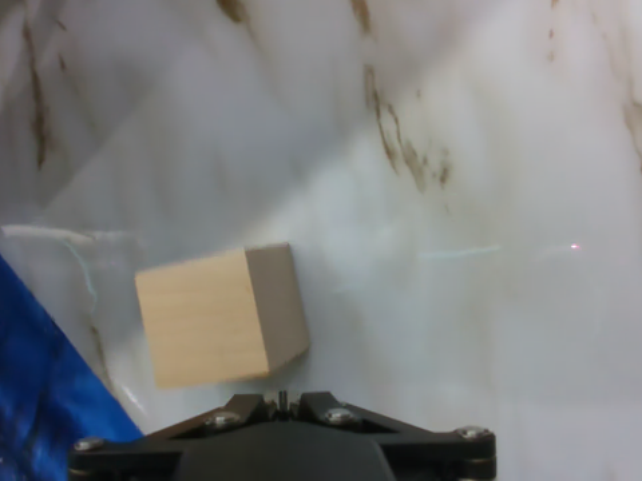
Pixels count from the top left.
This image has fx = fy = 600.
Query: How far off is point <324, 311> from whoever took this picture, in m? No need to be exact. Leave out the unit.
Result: 0.32
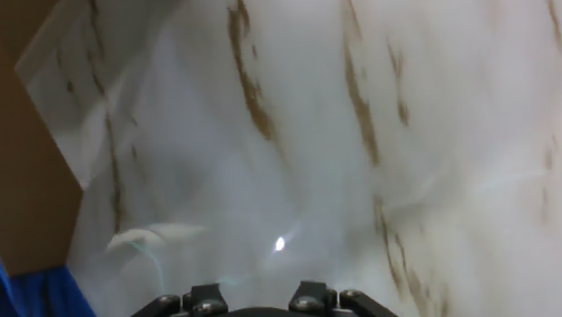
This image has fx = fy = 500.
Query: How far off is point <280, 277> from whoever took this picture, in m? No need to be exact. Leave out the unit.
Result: 0.33
